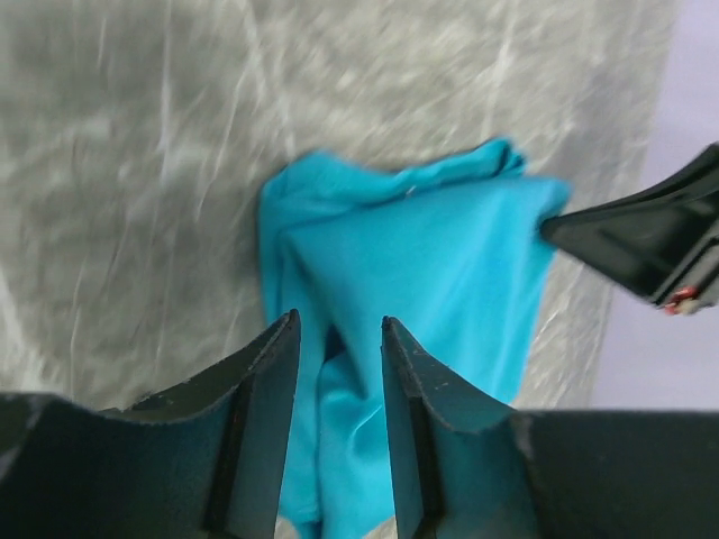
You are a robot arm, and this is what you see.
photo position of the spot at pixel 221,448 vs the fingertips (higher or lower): Lower.
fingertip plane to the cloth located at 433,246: 2.8 inches.
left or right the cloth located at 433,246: Right.
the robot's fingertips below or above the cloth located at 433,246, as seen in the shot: Below.
